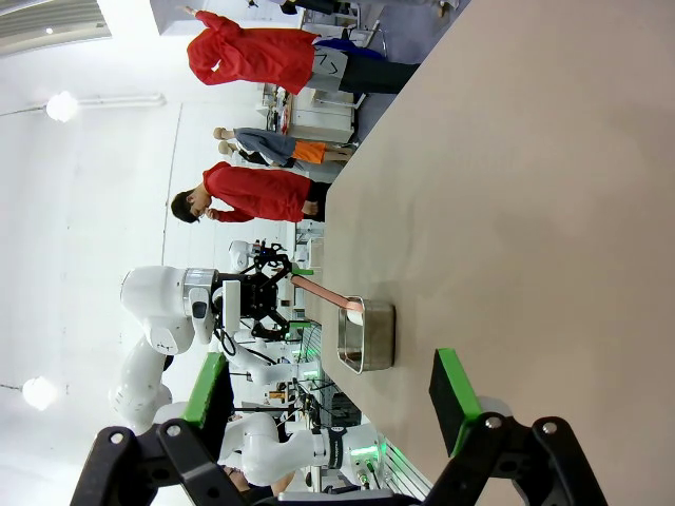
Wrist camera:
Query: what depth is the counter @ 527,211 at
A: 31.6 inches
B: 19.5 inches
C: 51.1 inches
D: 12.1 inches
Result: D
Query: what depth is the spot at pixel 400,240 at
A: 23.8 inches
B: 42.7 inches
C: 137.0 inches
D: 76.5 inches
Result: A
Query: what depth is the spot at pixel 41,429 at
A: 81.8 inches
B: 134.6 inches
Result: B
Query: what depth is the pan @ 368,335 at
A: 11.6 inches
B: 22.6 inches
Result: B
Query: what depth is the spot at pixel 475,159 at
A: 25.1 inches
B: 40.6 inches
C: 9.6 inches
D: 15.6 inches
Result: D
Query: what depth is the spot at pixel 309,448 at
A: 37.9 inches
B: 75.7 inches
Result: A
